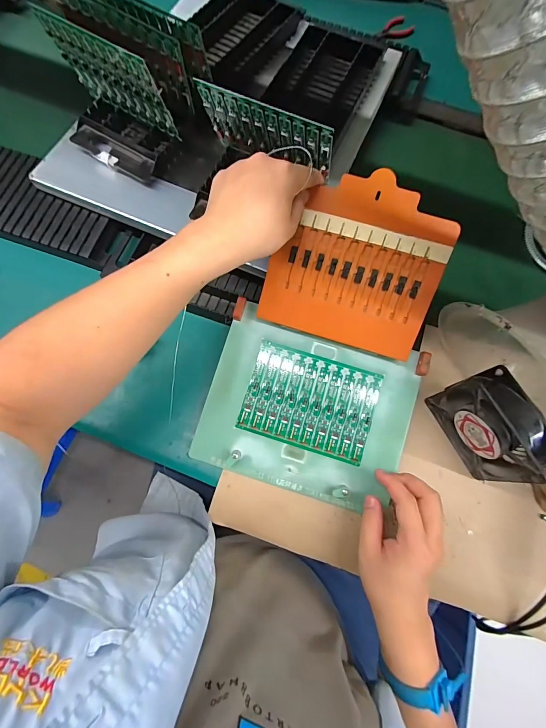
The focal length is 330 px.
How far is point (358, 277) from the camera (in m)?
0.40
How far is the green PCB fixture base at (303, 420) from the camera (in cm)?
43.3
